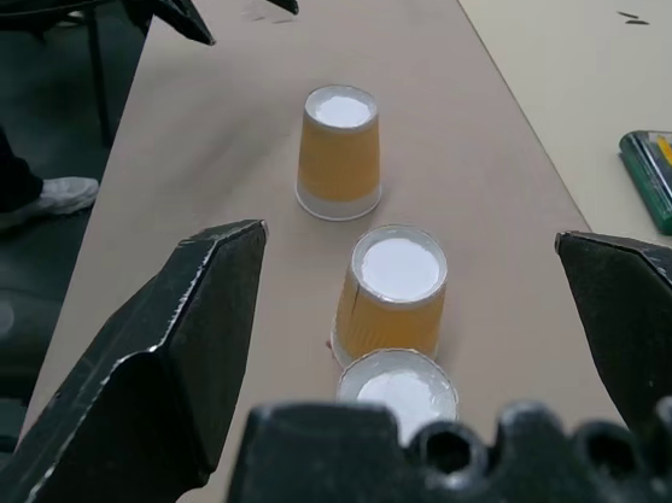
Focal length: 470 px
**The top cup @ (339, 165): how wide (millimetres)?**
60 millimetres

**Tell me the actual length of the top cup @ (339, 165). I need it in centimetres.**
10.4 centimetres

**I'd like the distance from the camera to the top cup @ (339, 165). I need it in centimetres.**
34.3 centimetres

